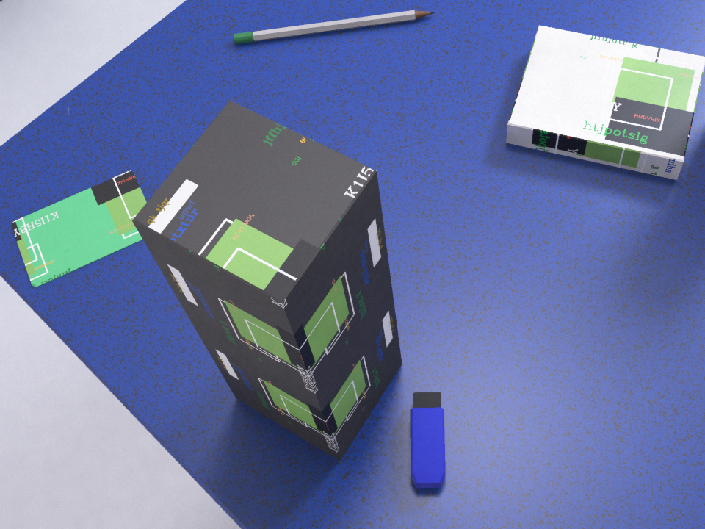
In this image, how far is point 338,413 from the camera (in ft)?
1.617

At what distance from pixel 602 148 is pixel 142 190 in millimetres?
296

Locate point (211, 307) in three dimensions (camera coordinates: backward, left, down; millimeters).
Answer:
(-422, 61, 19)

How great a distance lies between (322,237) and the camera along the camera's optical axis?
0.369m

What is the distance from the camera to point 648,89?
61.1 centimetres

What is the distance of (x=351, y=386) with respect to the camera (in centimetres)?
49.1

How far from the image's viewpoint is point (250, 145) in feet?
1.287

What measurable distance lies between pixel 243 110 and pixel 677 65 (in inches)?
13.31

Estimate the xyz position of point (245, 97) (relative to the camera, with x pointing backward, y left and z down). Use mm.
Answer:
(-665, 73, -115)

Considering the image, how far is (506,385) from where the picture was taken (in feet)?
1.810

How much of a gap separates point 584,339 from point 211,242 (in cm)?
27.0

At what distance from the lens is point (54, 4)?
71.81 inches

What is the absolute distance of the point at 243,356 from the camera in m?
0.465

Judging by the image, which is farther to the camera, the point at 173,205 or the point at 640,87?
the point at 640,87

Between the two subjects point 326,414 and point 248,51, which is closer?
point 326,414

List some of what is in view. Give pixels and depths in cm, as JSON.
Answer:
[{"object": "card", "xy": [80, 228], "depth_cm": 62.7}, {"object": "box", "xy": [606, 101], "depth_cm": 60.9}]

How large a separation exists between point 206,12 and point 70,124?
129 mm

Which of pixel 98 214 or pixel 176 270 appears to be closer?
pixel 176 270
